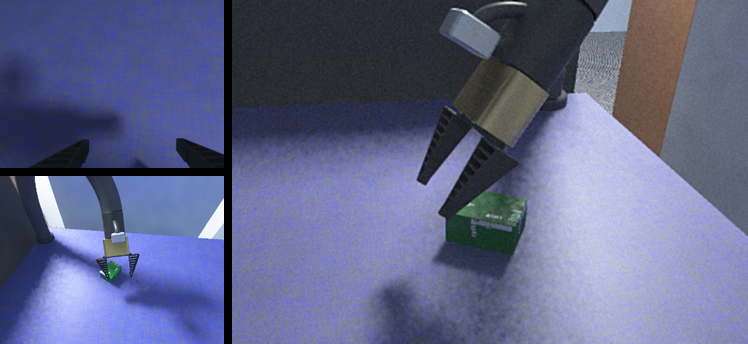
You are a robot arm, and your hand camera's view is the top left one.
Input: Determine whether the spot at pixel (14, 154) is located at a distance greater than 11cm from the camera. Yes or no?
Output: yes
